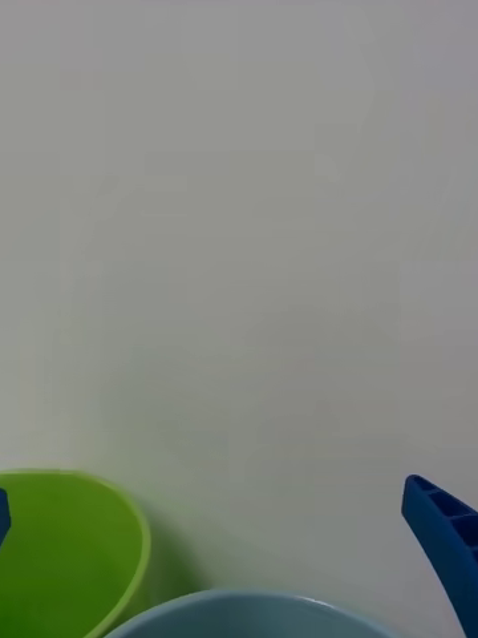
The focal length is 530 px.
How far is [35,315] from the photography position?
339 millimetres

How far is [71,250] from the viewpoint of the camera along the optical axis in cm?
30.2

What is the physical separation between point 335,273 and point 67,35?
185 millimetres

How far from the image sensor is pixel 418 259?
19.2 cm

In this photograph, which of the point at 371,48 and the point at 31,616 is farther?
the point at 31,616

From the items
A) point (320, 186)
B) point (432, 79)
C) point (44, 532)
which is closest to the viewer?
point (432, 79)

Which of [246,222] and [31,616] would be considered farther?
[31,616]

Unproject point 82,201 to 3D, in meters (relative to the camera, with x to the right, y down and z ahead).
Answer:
(-0.086, -0.065, 0.286)

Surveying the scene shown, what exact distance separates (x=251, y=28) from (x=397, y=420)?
0.537ft

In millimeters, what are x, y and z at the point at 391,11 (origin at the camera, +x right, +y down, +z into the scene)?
(50, -102, 181)

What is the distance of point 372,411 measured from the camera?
21.4 centimetres

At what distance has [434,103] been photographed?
7.07 inches

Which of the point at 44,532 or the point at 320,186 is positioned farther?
the point at 44,532

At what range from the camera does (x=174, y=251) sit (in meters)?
0.256

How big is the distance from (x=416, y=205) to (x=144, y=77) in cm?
13.9

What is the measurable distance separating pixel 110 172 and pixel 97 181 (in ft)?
0.039

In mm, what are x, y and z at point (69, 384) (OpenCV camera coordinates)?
(-111, 43, 335)

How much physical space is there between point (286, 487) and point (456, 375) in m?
0.099

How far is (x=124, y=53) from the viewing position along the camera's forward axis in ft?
0.809

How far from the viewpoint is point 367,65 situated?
0.617 feet

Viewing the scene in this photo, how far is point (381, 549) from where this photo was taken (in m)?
0.226

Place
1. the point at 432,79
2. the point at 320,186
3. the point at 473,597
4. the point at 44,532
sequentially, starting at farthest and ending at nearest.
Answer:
the point at 44,532, the point at 320,186, the point at 432,79, the point at 473,597

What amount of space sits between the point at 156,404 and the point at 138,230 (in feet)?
0.316
